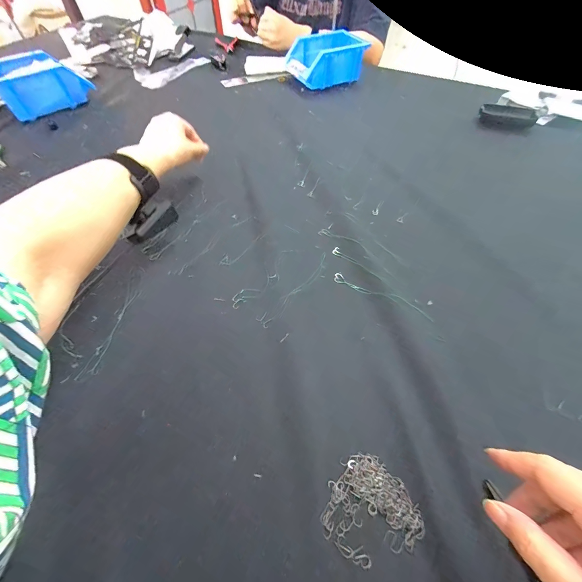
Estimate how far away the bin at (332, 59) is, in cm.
71.3
